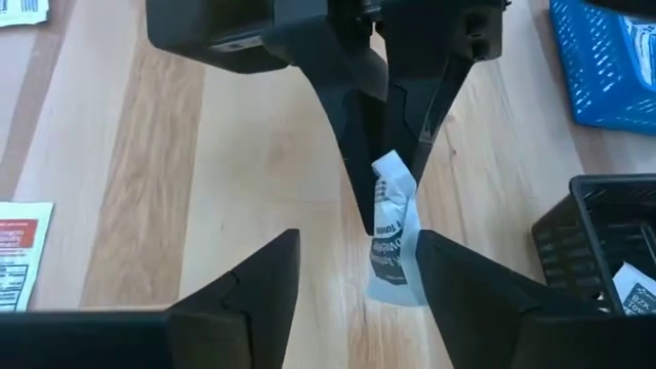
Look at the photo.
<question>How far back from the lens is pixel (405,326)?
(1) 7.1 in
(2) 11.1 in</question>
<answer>(1)</answer>
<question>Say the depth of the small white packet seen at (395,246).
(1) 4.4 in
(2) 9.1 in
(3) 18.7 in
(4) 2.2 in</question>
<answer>(1)</answer>
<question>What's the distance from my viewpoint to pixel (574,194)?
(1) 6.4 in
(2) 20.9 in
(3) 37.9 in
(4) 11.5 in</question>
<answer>(1)</answer>
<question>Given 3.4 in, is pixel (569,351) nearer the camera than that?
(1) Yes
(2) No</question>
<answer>(1)</answer>
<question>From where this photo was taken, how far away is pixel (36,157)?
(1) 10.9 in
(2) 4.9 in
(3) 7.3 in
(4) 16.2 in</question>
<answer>(3)</answer>
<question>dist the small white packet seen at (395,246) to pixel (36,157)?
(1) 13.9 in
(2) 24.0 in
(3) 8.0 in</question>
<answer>(3)</answer>
